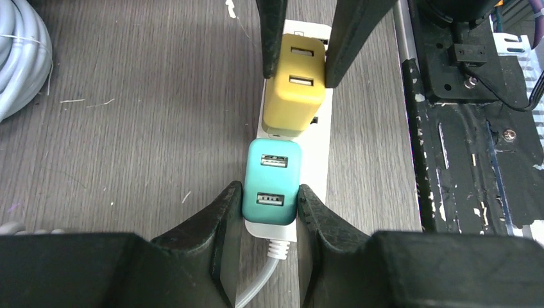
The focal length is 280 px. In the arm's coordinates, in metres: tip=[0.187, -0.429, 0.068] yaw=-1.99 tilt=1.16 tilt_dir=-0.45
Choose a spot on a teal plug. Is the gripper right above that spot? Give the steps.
Teal plug: pixel (272, 180)
Where the gripper would land: (267, 189)
Gap right in the image ~ 0.001 m
Gap up in the image ~ -0.001 m
Image right, in the arm's axes = (cos(yaw), sin(yaw)) = (cos(-1.99), sin(-1.99)) = (-0.407, -0.913)
Image up, in the arm's axes = (-sin(yaw), cos(yaw)) = (0.913, -0.407)
Move = gap right * image right + gap up * image up = 0.001 * (-0.407, -0.913) + (-0.001) * (0.913, -0.407) = (-0.001, -0.001) m
Goal = tip + move = (0.187, -0.429) + (-0.001, -0.001) = (0.186, -0.430) m
Distance to move = sqrt((-0.001)**2 + (-0.001)**2) = 0.001 m
Lined up (within 0.02 m)? 0.001 < 0.02, so yes
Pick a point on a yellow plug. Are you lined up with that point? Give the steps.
Yellow plug: pixel (294, 90)
Where the gripper would land: (267, 189)
Gap right in the image ~ 0.011 m
Gap up in the image ~ 0.042 m
Image right, in the arm's axes = (cos(yaw), sin(yaw)) = (cos(-1.99), sin(-1.99)) = (-0.407, -0.913)
Image up, in the arm's axes = (-sin(yaw), cos(yaw)) = (0.913, -0.407)
Move = gap right * image right + gap up * image up = 0.011 * (-0.407, -0.913) + 0.042 * (0.913, -0.407) = (0.034, -0.027) m
Goal = tip + move = (0.187, -0.429) + (0.034, -0.027) = (0.221, -0.456) m
Distance to move = sqrt(0.034**2 + (-0.027)**2) = 0.043 m
Lined up (within 0.02 m)? 0.043 >= 0.02, so no
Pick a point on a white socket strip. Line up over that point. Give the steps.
White socket strip: pixel (315, 160)
Where the gripper would land: (267, 189)
Gap right in the image ~ 0.034 m
Gap up in the image ~ 0.023 m
Image right, in the arm's axes = (cos(yaw), sin(yaw)) = (cos(-1.99), sin(-1.99)) = (-0.407, -0.913)
Image up, in the arm's axes = (-sin(yaw), cos(yaw)) = (0.913, -0.407)
Move = gap right * image right + gap up * image up = 0.034 * (-0.407, -0.913) + 0.023 * (0.913, -0.407) = (0.007, -0.040) m
Goal = tip + move = (0.187, -0.429) + (0.007, -0.040) = (0.194, -0.469) m
Distance to move = sqrt(0.007**2 + (-0.040)**2) = 0.041 m
Lined up already (within 0.02 m)? 0.041 >= 0.02, so no
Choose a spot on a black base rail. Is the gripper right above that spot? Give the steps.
Black base rail: pixel (461, 128)
Where the gripper would land: (267, 189)
Gap right in the image ~ 0.168 m
Gap up in the image ~ 0.062 m
Image right, in the arm's axes = (cos(yaw), sin(yaw)) = (cos(-1.99), sin(-1.99)) = (-0.407, -0.913)
Image up, in the arm's axes = (-sin(yaw), cos(yaw)) = (0.913, -0.407)
Move = gap right * image right + gap up * image up = 0.168 * (-0.407, -0.913) + 0.062 * (0.913, -0.407) = (-0.012, -0.179) m
Goal = tip + move = (0.187, -0.429) + (-0.012, -0.179) = (0.175, -0.608) m
Distance to move = sqrt((-0.012)**2 + (-0.179)**2) = 0.179 m
Lined up (within 0.02 m)? 0.179 >= 0.02, so no
